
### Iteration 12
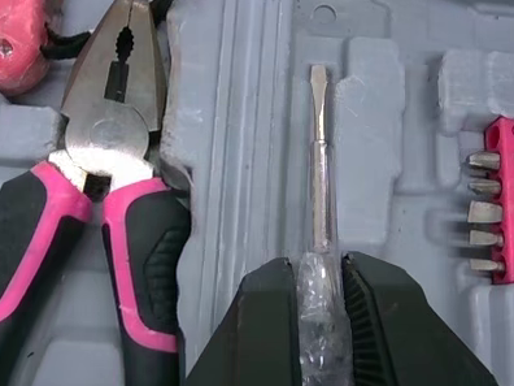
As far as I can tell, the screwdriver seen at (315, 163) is 131 mm from the camera.

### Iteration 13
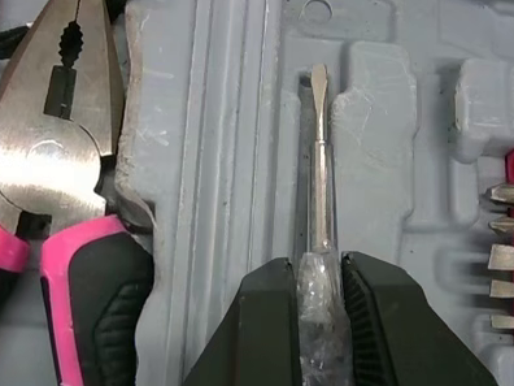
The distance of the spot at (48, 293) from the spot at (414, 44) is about 108 mm.
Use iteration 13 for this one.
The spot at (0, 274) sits 101 mm from the camera.
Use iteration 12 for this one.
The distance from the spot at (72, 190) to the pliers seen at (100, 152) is 12 mm.
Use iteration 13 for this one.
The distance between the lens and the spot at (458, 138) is 120 mm.
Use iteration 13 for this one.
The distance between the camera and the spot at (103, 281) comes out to 102 mm.
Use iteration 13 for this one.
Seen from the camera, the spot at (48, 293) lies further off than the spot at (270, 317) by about 23 mm.
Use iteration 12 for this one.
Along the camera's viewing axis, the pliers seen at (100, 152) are 133 mm out.
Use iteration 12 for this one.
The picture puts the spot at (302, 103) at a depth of 138 mm.
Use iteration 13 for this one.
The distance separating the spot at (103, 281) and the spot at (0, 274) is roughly 20 mm.
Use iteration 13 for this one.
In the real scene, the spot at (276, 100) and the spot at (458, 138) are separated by 45 mm, point to point.
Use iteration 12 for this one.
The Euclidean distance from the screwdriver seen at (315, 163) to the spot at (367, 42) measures 39 mm.
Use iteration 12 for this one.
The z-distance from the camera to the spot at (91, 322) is 124 mm.
